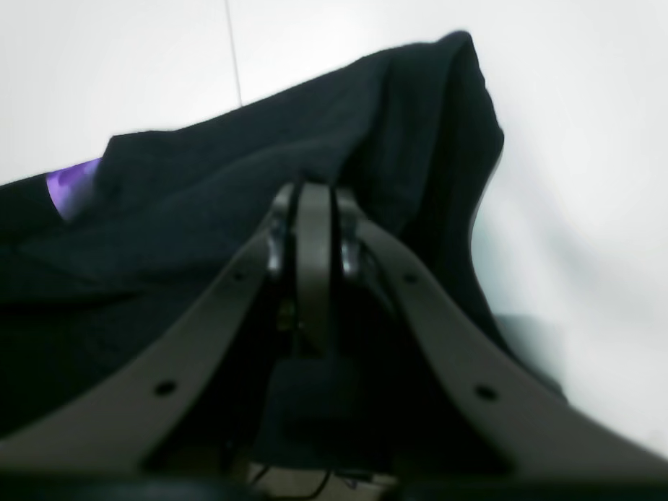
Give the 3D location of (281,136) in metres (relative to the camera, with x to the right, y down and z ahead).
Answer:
(-0.026, -0.055, 0.190)

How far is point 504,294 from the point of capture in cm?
19.6

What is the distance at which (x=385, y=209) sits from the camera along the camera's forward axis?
0.563ft

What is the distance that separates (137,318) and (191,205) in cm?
7.4

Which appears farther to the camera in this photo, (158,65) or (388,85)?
(158,65)

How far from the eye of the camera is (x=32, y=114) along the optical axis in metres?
0.265

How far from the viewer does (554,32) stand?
0.181 meters

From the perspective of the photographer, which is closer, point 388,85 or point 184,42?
point 388,85

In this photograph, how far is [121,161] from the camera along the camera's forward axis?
217 millimetres

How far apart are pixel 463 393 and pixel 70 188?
26.2 cm

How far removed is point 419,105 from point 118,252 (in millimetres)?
174

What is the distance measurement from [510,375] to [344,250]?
0.047 meters

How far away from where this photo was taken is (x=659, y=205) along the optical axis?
0.577 ft

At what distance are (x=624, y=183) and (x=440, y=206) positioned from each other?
0.084m

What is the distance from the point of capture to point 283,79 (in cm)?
21.5

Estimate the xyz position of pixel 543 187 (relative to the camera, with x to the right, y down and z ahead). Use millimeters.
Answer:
(98, -30, 187)

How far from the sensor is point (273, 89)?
8.55 inches

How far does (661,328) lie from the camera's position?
0.180 m

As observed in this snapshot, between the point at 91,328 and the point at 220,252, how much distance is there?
10.3 cm

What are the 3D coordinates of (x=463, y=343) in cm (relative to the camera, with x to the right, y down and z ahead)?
(2.2, 1.6, 6.8)
